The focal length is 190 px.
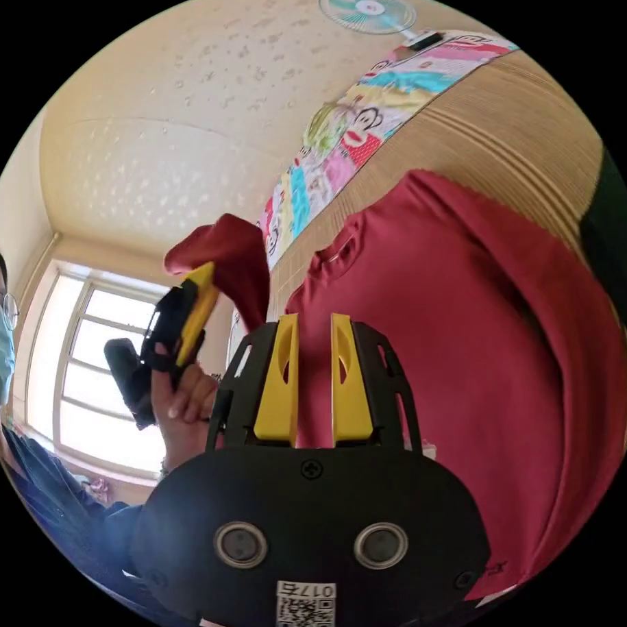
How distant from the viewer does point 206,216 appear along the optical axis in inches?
50.01

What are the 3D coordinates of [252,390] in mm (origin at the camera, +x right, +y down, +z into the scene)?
(-25, 31, 71)

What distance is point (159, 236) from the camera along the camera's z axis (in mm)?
1337

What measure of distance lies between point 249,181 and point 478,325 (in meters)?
1.396

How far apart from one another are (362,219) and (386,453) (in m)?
0.336

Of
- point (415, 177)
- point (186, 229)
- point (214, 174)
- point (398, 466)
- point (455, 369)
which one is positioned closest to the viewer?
point (398, 466)

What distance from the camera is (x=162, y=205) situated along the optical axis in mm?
1078

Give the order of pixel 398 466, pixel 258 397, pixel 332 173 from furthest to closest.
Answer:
pixel 332 173
pixel 258 397
pixel 398 466

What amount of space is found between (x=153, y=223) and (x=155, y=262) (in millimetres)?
458

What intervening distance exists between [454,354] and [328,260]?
28.9cm

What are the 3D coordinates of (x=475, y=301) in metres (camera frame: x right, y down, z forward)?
(0.160, -0.013, 0.150)

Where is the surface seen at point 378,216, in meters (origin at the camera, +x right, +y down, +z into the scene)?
(0.106, -0.158, 0.279)

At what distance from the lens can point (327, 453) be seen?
0.152 feet

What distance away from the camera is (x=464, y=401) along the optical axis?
0.136 metres

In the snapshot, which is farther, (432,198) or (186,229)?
(186,229)

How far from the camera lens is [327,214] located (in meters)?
0.462

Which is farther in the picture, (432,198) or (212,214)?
(212,214)

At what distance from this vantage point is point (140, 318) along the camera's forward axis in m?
1.457

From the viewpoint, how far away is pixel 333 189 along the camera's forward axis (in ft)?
1.538

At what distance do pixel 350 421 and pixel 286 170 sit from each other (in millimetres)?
1332

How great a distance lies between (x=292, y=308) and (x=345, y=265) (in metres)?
0.178

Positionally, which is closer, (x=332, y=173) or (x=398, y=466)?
(x=398, y=466)

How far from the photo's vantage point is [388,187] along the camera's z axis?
0.295 m
